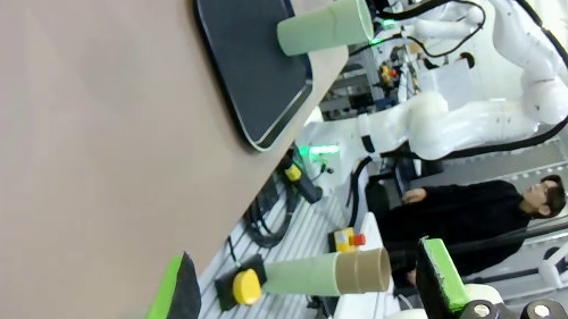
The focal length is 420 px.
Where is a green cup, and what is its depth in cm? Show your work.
Position in the image: (342, 23)
Edges: (319, 10), (329, 48)
Span in pixels = √((329 - 319)² + (48 - 10)²) = 39 px
True span ≈ 6.7 cm
Distance from the camera = focal length · true span / span in pixels = 420 · 6.7 / 39 = 72.2 cm
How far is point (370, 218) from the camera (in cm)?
137.5
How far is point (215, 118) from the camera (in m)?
0.51
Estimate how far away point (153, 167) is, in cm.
39.5
